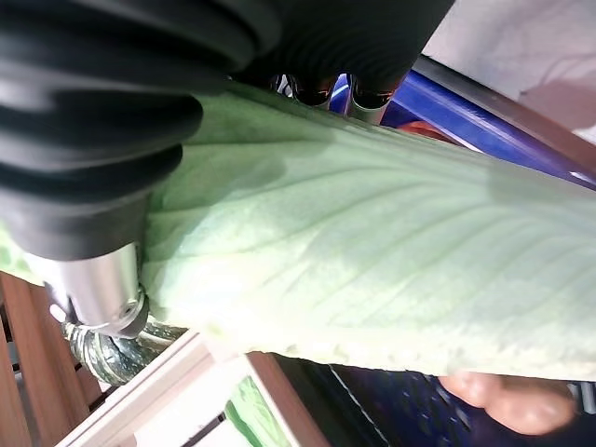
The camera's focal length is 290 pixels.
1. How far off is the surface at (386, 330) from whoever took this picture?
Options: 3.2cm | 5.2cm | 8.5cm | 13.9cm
8.5cm
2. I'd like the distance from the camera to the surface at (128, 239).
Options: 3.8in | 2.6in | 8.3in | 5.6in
2.6in
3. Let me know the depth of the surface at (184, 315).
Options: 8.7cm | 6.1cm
8.7cm
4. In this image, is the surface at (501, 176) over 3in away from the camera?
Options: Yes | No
Yes
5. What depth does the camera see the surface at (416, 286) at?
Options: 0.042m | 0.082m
0.082m
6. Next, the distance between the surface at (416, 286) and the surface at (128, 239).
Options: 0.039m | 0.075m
0.075m
